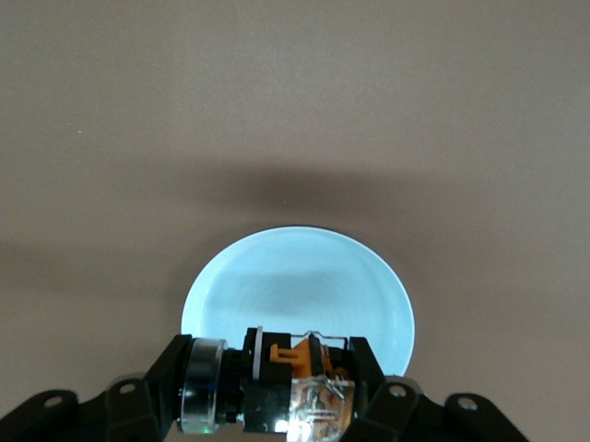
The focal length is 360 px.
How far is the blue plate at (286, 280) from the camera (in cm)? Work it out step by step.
True size ≈ 16.5 cm
Edges: (199, 274), (411, 311)
Size in pixels = √((411 − 199)² + (311 − 274)²) = 215 px
Depth = focal length × true size / size in pixels = 360 × 16.5 / 215 = 27.6 cm
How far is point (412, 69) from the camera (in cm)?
24.9
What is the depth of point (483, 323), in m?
0.294
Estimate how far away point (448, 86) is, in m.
0.251
